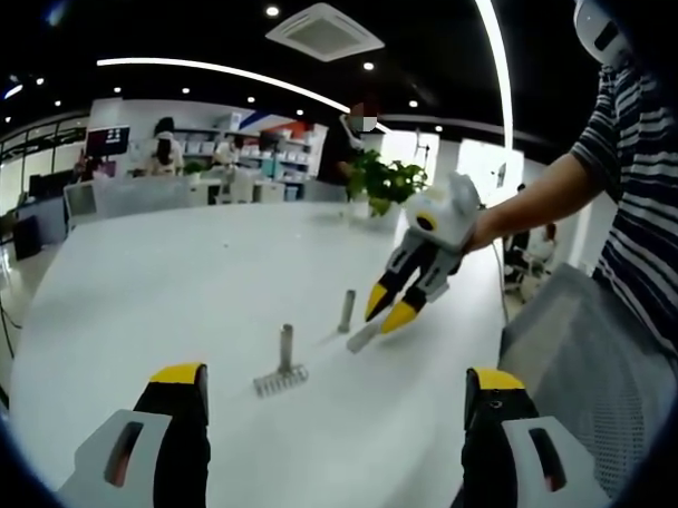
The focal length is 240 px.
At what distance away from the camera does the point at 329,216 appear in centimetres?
110.9

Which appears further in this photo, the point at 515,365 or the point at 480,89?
the point at 480,89

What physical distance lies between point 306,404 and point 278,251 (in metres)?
0.417

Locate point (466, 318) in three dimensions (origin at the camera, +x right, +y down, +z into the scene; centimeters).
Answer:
(22.8, 11.3, 36.6)

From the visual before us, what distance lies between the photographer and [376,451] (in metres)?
0.140

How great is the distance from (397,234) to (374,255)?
36.1 centimetres

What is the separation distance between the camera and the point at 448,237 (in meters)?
0.232

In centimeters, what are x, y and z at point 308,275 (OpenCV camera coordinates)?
(-5.9, 4.2, 44.8)

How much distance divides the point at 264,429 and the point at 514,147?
17.541 feet

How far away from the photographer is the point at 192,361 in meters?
0.195

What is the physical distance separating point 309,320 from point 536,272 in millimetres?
3704

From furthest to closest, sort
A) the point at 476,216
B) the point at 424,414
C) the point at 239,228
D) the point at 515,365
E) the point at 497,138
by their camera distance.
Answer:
the point at 497,138 → the point at 239,228 → the point at 515,365 → the point at 476,216 → the point at 424,414

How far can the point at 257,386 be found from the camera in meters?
0.189

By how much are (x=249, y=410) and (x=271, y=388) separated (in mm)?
34

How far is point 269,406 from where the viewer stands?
172 mm

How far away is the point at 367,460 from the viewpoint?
13.1 cm

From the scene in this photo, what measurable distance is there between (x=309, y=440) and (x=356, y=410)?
55 millimetres

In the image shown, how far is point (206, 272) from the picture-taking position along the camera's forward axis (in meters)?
0.390

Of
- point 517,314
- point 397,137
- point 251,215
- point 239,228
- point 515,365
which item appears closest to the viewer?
point 515,365

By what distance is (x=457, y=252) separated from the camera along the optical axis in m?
0.251

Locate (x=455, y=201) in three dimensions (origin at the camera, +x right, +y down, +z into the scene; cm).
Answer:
(11.9, -5.5, 21.7)

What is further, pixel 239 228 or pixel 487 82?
pixel 487 82

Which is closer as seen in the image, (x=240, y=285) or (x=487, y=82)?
(x=240, y=285)
